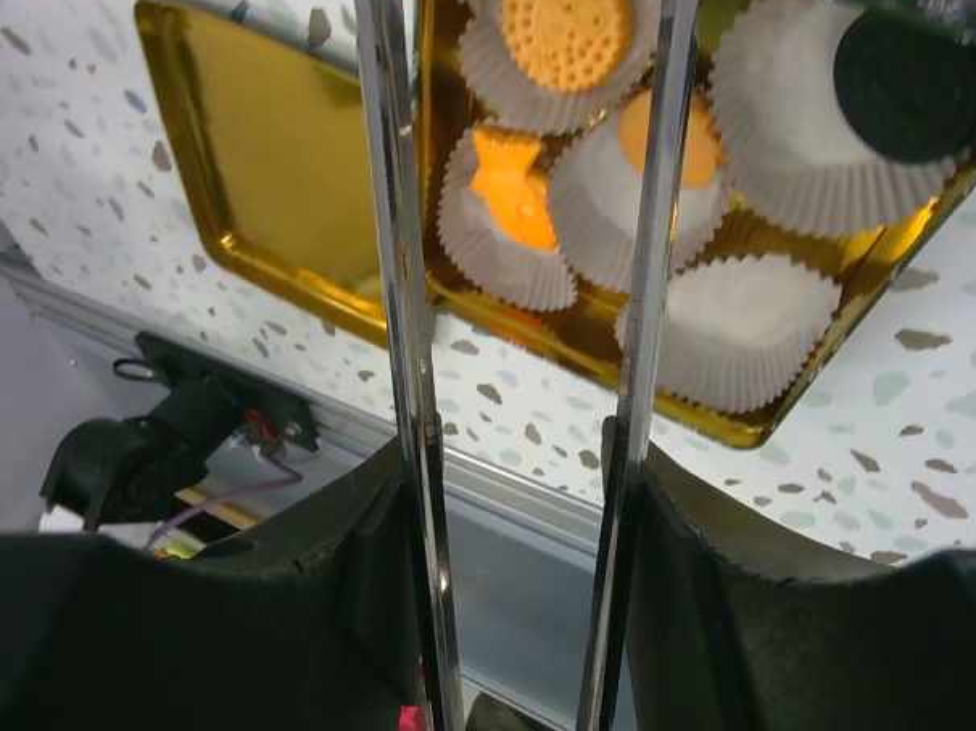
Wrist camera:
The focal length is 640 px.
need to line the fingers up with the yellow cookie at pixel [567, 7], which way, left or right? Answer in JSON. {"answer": "right"}
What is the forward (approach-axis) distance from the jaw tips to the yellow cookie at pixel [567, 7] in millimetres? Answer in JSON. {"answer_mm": 143}
